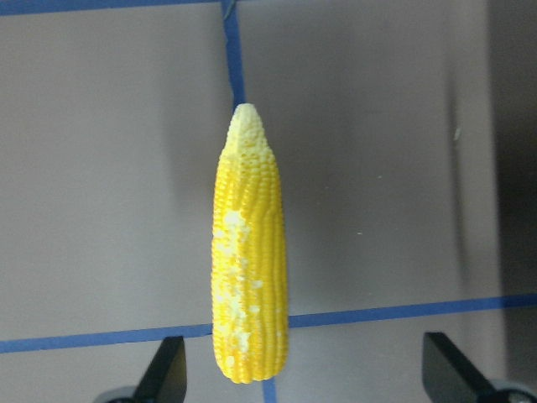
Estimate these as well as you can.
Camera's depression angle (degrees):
81
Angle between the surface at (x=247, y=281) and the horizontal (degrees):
3
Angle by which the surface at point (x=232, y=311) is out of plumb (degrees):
72
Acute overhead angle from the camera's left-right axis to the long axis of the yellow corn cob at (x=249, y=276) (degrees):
89
